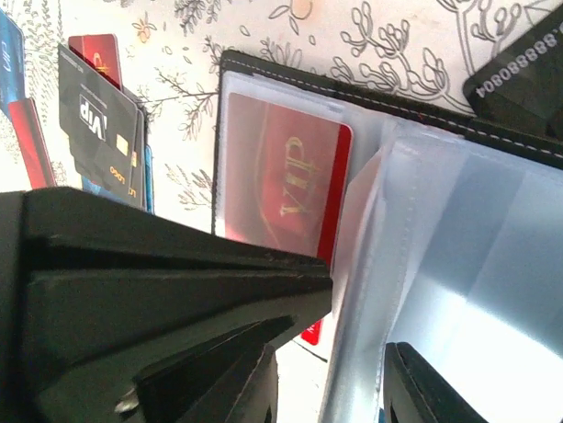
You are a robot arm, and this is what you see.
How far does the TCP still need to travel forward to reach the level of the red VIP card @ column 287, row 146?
About 6.4 centimetres.
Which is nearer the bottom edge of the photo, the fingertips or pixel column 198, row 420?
Pixel column 198, row 420 is closer to the bottom edge than the fingertips.
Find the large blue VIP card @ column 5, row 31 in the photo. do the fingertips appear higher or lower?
In the photo, the fingertips appear lower than the large blue VIP card @ column 5, row 31.
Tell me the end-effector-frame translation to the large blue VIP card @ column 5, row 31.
23.5 centimetres to the left, 7.5 centimetres up and 22.9 centimetres forward to reach the large blue VIP card @ column 5, row 31.
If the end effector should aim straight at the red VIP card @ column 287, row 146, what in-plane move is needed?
Jog 1.8 centimetres to the left and 3.7 centimetres up.
